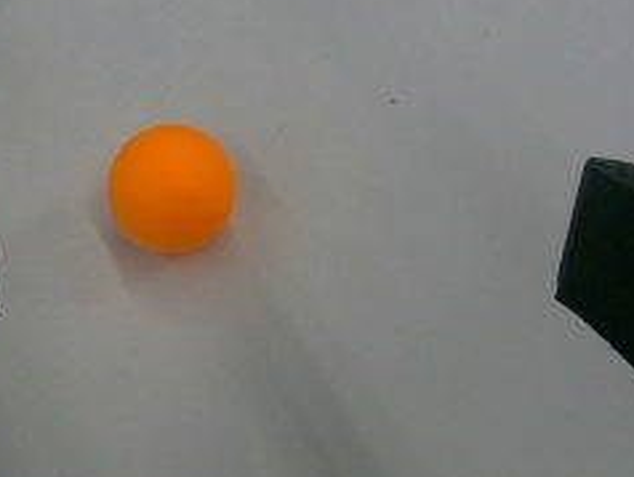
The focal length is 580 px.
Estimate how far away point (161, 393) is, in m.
0.171
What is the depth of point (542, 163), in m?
0.216
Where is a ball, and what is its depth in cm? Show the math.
Location: (171, 187)
Edges: (171, 123), (171, 254)
Size in pixels = 254 - 123 = 131 px
Physical size ≈ 4.0 cm
Distance = focal length · physical size / size in pixels = 580 · 4.0 / 131 = 17.7 cm
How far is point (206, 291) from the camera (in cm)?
18.7
